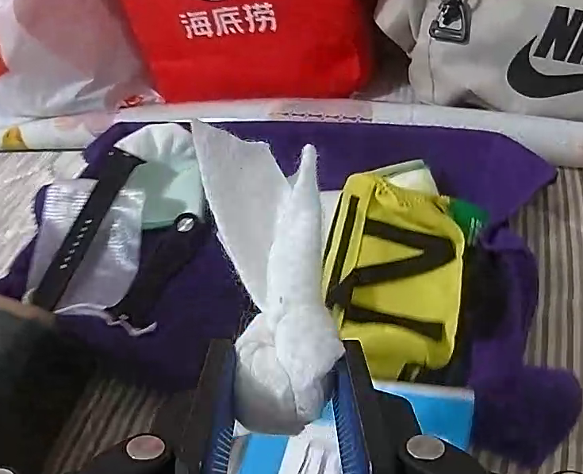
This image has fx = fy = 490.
Input: Hey, which is nearer the camera, the spot at pixel x=252, y=58 or the spot at pixel x=147, y=160?
Output: The spot at pixel x=147, y=160
Input: Tell me how far into the scene the spot at pixel x=311, y=234 sits, measured from the camera. (in centimetres)
Output: 13.6 cm
Input: Tell me the distance from the viewpoint to the spot at pixel x=98, y=412. (in centimetres)
Output: 27.4 cm
Input: Is the spot at pixel x=316, y=134 or is the spot at pixel x=376, y=222 the farther one from the camera?
Output: The spot at pixel x=316, y=134
Input: From this vantage point, how far off is the spot at pixel x=220, y=273 (centimetres)?
Output: 32.6 cm
